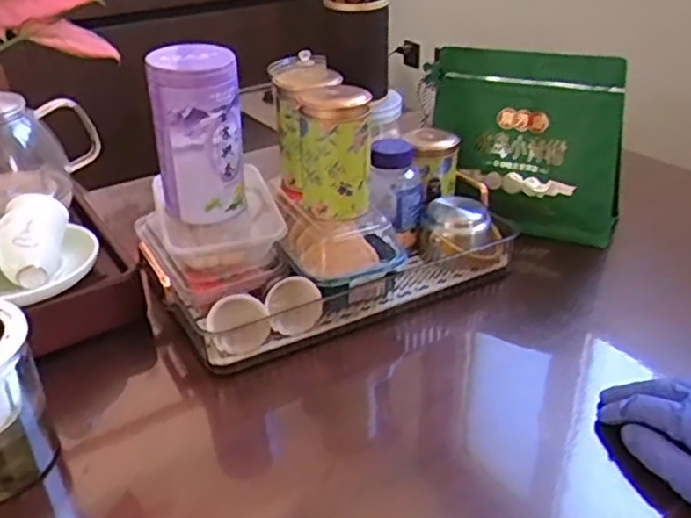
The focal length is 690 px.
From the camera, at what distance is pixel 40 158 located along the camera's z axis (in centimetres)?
78.7

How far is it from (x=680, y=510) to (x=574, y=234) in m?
0.401

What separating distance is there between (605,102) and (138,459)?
1853mm

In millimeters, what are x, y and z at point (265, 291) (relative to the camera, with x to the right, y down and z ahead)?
(-78, 32, 679)

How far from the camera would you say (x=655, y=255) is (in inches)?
36.15

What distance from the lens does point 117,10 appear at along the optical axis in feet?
7.369

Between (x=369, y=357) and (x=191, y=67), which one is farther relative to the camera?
(x=369, y=357)

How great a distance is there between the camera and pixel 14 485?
1.710 ft

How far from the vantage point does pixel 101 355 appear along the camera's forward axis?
71.5 centimetres

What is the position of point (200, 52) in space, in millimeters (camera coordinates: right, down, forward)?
(-132, -187, 626)

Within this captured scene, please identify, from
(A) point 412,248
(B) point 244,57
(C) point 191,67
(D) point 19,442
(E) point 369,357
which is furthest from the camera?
(B) point 244,57

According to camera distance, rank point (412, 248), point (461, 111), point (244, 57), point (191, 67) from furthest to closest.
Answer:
point (244, 57) → point (461, 111) → point (412, 248) → point (191, 67)

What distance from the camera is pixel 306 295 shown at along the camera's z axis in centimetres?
65.5

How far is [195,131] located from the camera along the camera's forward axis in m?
0.621

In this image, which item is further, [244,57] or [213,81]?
[244,57]

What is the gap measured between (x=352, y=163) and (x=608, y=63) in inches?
13.43

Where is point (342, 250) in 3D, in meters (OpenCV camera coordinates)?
(-0.003, -0.008, 0.692)

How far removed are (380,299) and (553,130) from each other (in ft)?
1.033

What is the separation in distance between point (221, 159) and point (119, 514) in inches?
19.55

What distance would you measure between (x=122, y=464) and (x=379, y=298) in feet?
5.589

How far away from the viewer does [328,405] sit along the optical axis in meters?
0.734

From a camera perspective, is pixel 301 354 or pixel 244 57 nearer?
pixel 301 354

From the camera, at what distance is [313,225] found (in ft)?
2.200
